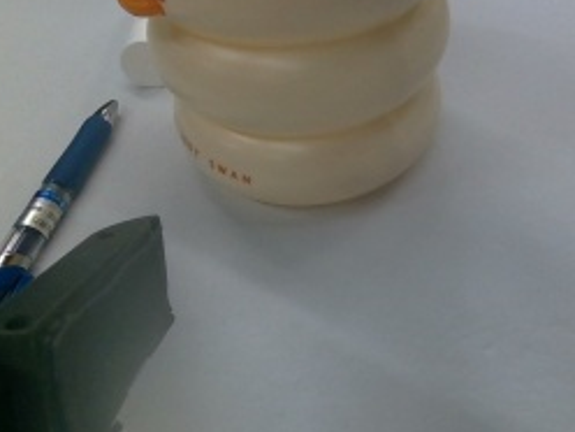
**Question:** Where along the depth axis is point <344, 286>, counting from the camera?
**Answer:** It's 162 mm away.

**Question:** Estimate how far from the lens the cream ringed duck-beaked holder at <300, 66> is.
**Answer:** Roughly 138 mm from the viewpoint.

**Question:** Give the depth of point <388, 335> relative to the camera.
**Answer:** Its depth is about 149 mm.

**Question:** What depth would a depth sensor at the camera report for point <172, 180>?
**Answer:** 204 mm.

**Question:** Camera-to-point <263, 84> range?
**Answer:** 142 mm, roughly.

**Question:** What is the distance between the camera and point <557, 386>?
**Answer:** Maybe 131 mm.

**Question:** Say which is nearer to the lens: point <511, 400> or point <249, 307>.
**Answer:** That would be point <511, 400>.

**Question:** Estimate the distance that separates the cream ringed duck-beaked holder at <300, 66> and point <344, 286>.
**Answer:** Estimated: 70 mm.

